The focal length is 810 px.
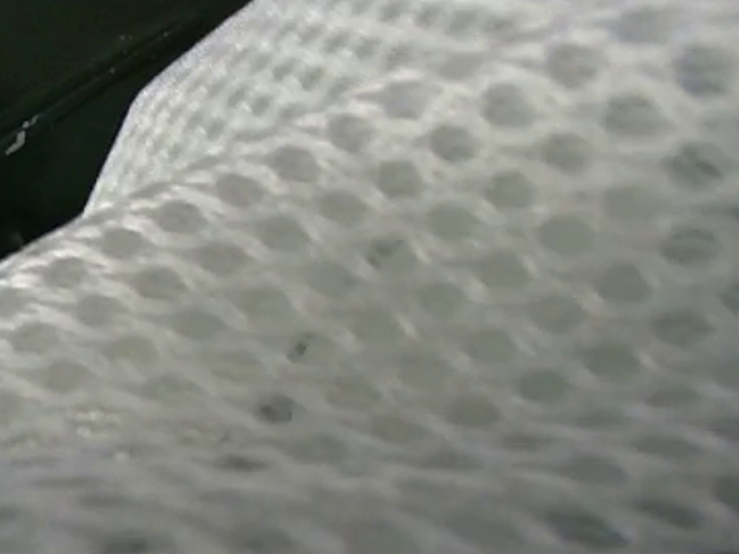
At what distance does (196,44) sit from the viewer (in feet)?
0.398

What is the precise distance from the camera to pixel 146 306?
0.163 feet

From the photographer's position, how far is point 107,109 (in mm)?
127

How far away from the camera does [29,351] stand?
49mm

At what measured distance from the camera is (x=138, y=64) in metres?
0.125

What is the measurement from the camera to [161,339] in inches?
1.94

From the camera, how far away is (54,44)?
0.396 feet

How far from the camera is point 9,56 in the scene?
120 millimetres

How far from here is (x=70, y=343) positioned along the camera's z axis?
4.9 cm

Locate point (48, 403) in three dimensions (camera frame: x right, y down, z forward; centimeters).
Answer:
(-1.9, 0.8, 4.8)
